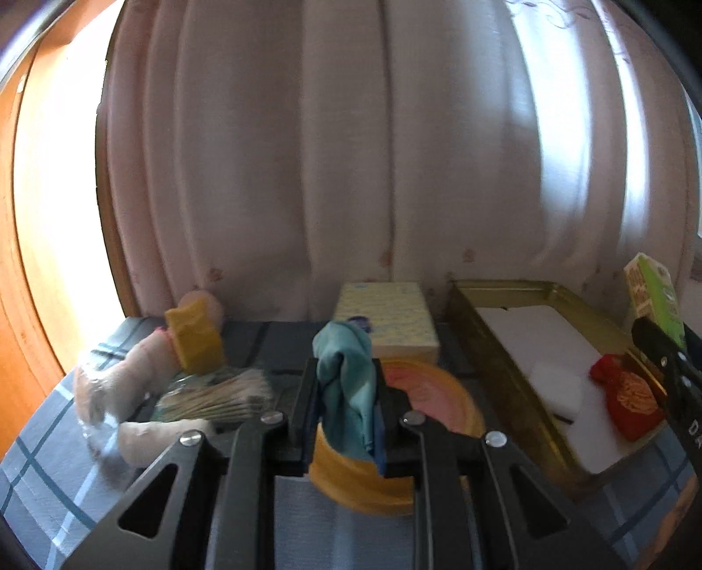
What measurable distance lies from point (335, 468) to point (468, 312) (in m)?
0.213

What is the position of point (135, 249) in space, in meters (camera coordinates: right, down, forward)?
(-0.279, -0.068, 0.275)

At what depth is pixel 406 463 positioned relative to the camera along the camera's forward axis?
0.064m

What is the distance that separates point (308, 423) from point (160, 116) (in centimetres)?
32.5

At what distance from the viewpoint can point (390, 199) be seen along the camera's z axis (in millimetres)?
270

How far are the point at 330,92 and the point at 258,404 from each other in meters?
0.289

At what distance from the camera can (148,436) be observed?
0.433ft

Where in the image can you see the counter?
(40, 465)

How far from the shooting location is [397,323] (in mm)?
229

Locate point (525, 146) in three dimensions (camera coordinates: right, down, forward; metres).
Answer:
(0.208, -0.177, 0.217)

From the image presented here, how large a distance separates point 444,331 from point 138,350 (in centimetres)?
33.9

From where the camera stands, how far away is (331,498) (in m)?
0.136

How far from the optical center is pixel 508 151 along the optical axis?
8.84 inches

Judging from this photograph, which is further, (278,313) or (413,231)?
(278,313)

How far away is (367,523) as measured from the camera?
0.119 meters

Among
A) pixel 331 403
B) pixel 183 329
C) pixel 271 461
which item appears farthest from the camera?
pixel 183 329

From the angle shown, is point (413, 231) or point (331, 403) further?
point (413, 231)

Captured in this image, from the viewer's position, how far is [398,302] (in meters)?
0.265
